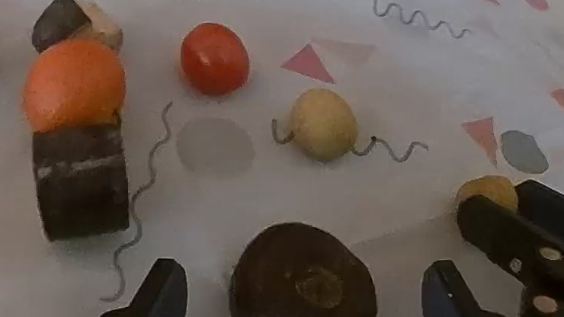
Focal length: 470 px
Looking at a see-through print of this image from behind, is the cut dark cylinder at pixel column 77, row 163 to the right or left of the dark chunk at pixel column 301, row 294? right
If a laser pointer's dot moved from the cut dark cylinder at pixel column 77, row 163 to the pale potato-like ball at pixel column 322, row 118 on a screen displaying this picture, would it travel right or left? right
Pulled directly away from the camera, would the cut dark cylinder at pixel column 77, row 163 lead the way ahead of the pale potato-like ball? no
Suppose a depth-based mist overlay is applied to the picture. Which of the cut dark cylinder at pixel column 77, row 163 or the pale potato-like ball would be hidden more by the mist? the pale potato-like ball
